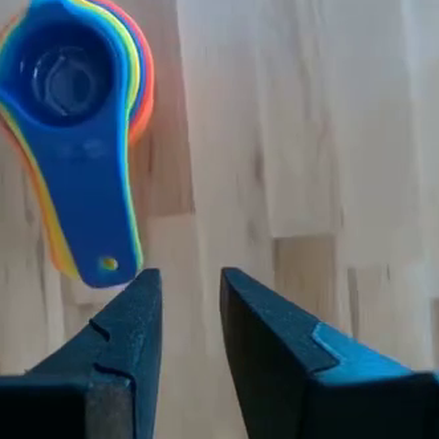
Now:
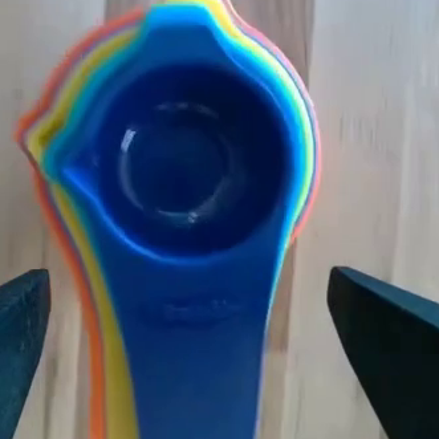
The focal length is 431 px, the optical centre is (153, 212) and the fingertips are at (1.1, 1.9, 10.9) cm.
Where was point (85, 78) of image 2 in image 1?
[4, 42]
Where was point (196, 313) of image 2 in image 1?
[79, 154]
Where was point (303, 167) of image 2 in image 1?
[126, 69]
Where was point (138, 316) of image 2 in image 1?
[49, 162]
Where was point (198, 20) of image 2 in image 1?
out of view
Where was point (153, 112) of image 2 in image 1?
[47, 54]
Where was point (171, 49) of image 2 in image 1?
[43, 16]
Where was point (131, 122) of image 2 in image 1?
[37, 62]
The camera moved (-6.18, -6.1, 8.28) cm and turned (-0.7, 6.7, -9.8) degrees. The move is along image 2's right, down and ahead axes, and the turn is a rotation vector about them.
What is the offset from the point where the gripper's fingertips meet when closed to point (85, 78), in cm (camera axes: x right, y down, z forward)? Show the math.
In image 1: (4, 42)
Lens distortion: small
With the camera's turn undone = (4, 42) rotated by (0.7, -6.7, 9.8) degrees = (-22, 0)
Shift in x = -22 − 85 = -107 px
Pixels from centre = -22 − 153 = -175 px
Depth = (focal length × move right − pixels from centre × move ahead) ÷ shift = (431 × (-6.18) − (-175) × 8.28) ÷ (-107) = (-2663.58 − (-1449)) ÷ (-107) = -1214.58 ÷ (-107) = 11.4 cm
Right of the camera = (x − centre x) × depth ÷ focal length = (85 − 153) × 11.4 ÷ 431 = -1.8 cm
Down from the camera = (y − centre y) × depth ÷ focal length = (78 − 212) × 11.4 ÷ 431 = -3.5 cm
From the fingertips = (right, down, depth) − fingertips = (-1.8, -3.5, 11.4) − (1.1, 1.9, 10.9) = (-2.9, -5.4, 0.5) cm
If I closed now, would that point be between the fingertips? no
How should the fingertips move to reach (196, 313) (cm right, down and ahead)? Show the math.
In image 1: (79, 154)
Lens distortion: small
With the camera's turn undone = (79, 154) rotated by (0.7, -6.7, 9.8) degrees = (38, 131)
Shift in y = 131 − 313 = -182 px
Pixels from centre = 131 − 212 = -81 px
Depth = (focal length × move down − pixels from centre × move ahead) ÷ shift = (431 × (-6.1) − (-81) × 8.28) ÷ (-182) = (-2629.1 − (-670.68)) ÷ (-182) = -1958.42 ÷ (-182) = 10.8 cm
Right of the camera = (x − centre x) × depth ÷ focal length = (196 − 153) × 10.8 ÷ 431 = 1.1 cm
Down from the camera = (y − centre y) × depth ÷ focal length = (313 − 212) × 10.8 ÷ 431 = 2.5 cm
From the fingertips = (right, down, depth) − fingertips = (1.1, 2.5, 10.8) − (1.1, 1.9, 10.9) = (0.0, 0.6, -0.1) cm
If I closed now, would that point be between the fingertips? yes
